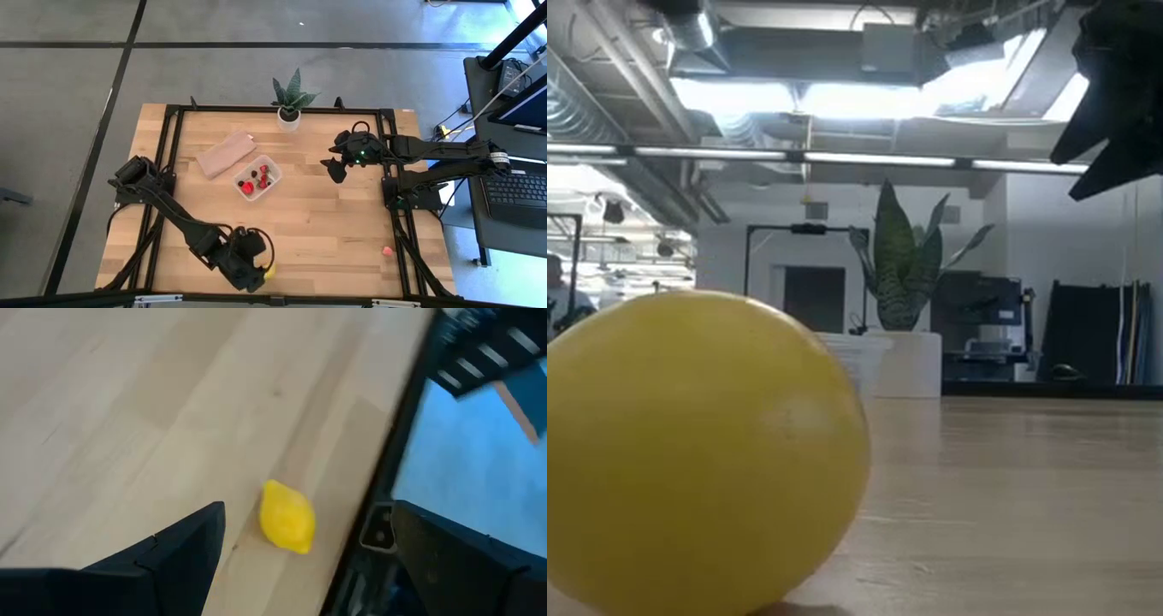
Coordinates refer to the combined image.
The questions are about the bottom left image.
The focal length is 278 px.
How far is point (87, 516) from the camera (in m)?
0.200
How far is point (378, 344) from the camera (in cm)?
31.8
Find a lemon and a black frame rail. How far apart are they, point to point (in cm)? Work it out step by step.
Lemon: pixel (287, 516), depth ≈ 21.4 cm
Black frame rail: pixel (375, 531), depth ≈ 24.7 cm
Gap in the image plane ≈ 8.3 cm
Depth gap = 24.7 - 21.4 = 3.3 cm
Distance = sqrt(gap in the image plane^2 + depth gap^2) = sqrt(8.3^2 + 3.3^2) = 8.9 cm
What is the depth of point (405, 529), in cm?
9.2
